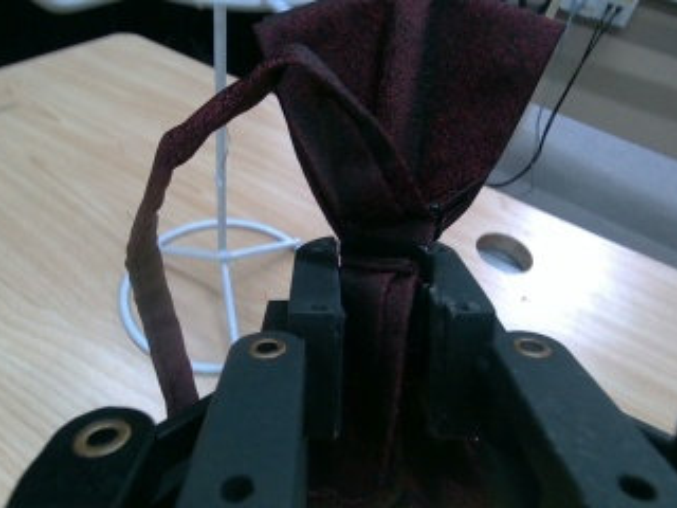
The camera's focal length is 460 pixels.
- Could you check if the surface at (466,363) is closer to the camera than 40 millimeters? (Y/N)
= N
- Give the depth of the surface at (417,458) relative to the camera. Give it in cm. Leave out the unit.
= 8.9
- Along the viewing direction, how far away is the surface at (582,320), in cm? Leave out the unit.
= 35.0
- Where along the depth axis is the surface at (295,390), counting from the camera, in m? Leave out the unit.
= 0.060
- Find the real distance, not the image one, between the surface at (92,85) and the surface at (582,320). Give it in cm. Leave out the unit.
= 53.2
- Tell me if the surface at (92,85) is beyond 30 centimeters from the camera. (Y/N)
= Y
